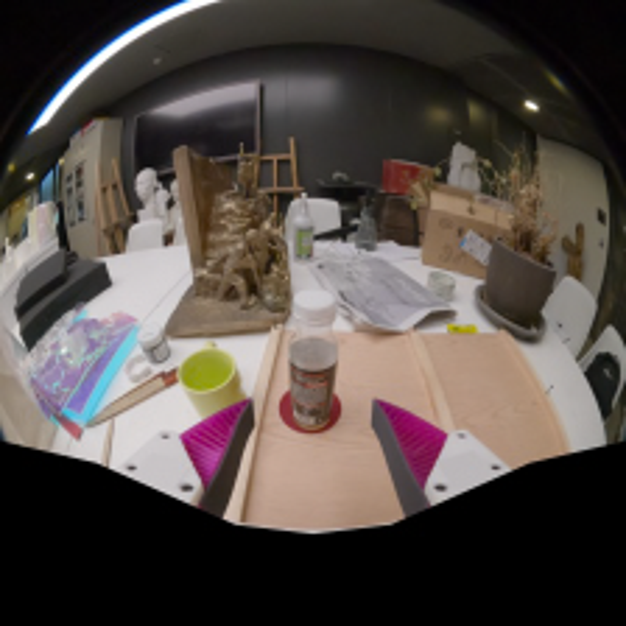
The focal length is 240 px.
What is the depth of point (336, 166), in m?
2.07
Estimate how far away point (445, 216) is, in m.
0.71
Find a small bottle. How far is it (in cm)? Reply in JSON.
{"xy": [314, 350], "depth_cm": 23.4}
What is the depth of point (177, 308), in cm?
51.3
